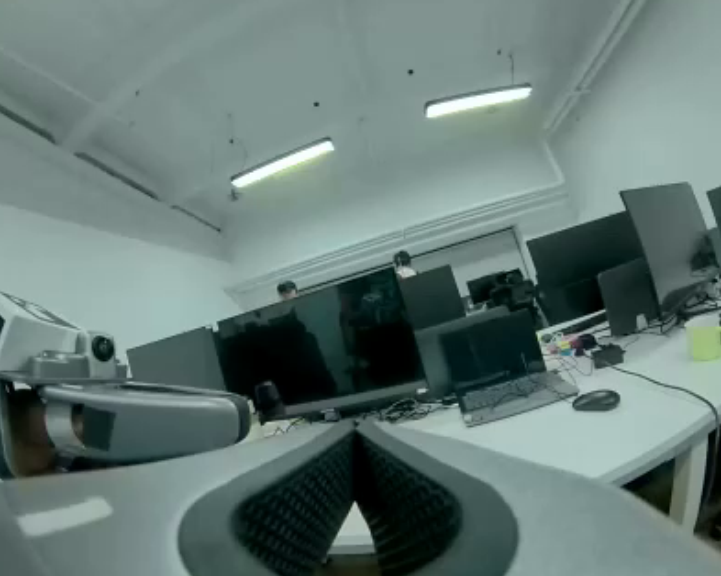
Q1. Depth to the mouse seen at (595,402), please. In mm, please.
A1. 470 millimeters or so.

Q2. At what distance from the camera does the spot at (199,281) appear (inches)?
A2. 129.4 inches or so.

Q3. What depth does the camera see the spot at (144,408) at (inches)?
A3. 3.8 inches from the camera.

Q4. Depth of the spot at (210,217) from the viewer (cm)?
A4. 378.6 centimeters, roughly.

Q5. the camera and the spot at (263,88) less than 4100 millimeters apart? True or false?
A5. True.

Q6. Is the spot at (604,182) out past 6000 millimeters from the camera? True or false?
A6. False.

